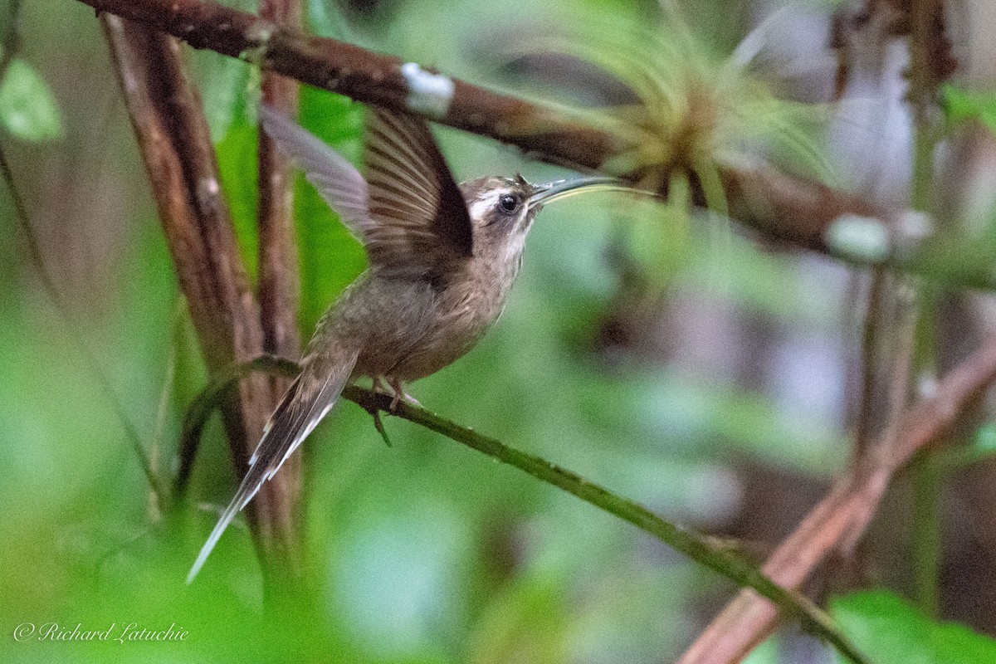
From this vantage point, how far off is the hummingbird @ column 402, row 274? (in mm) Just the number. 411
